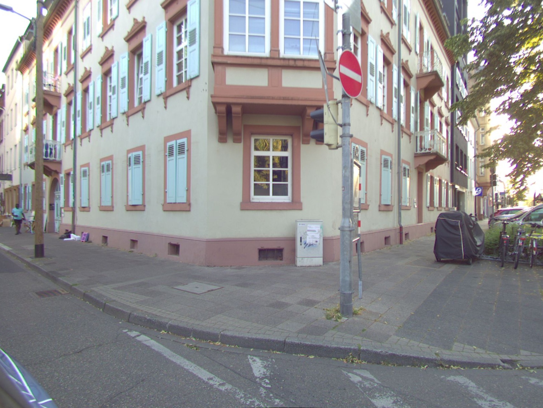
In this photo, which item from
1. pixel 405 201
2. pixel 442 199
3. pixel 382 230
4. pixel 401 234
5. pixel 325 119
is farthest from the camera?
pixel 442 199

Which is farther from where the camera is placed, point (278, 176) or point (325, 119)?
point (278, 176)

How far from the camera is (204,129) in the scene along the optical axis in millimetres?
8072

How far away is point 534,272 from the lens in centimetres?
717

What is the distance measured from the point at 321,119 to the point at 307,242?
11.7 feet

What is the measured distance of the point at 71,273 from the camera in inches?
305

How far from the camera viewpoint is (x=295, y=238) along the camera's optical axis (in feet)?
26.4

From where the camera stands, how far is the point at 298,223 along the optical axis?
7871mm

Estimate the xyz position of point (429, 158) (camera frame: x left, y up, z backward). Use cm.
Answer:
(-681, 189, -1429)

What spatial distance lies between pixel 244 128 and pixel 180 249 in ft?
11.1

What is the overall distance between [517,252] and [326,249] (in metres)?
4.57

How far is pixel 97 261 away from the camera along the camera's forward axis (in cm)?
927

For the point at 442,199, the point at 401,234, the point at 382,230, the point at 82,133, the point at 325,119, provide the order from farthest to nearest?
1. the point at 442,199
2. the point at 82,133
3. the point at 401,234
4. the point at 382,230
5. the point at 325,119

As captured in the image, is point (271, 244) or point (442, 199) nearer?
point (271, 244)

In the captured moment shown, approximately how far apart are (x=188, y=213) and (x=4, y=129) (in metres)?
34.1

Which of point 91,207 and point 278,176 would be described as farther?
point 91,207

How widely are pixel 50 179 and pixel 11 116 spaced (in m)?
16.4

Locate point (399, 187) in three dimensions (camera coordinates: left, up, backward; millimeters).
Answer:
(-4738, 577, -12322)

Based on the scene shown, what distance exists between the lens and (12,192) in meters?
29.0

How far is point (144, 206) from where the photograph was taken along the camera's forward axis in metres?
10.4

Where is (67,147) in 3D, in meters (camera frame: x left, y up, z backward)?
(9.98, 2.71, -17.04)

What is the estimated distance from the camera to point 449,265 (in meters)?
7.82

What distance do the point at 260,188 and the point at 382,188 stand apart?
15.9ft
